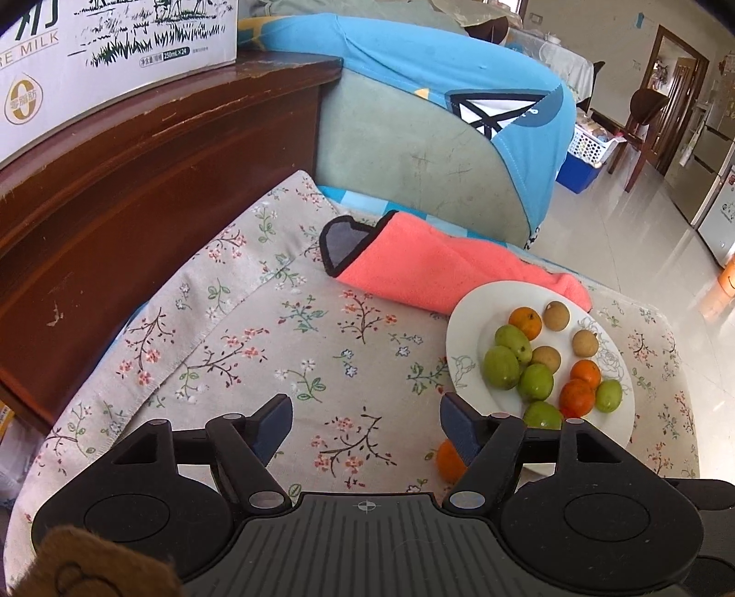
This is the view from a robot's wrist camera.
The segment joining the wooden cabinet located at x=138, y=192 and the spot at pixel x=654, y=266 has a length of 1774 millimeters.
For the wooden cabinet located at x=138, y=192 versus the spot at pixel x=654, y=266, closer to the camera is the wooden cabinet located at x=138, y=192.
In this photo, of the spot at pixel x=403, y=333 and the spot at pixel x=420, y=132, the one closer to the camera is the spot at pixel x=403, y=333.
The spot at pixel x=347, y=406 sits 235 millimeters from the camera.
The spot at pixel x=575, y=437 is at a depth of 80 millimeters.
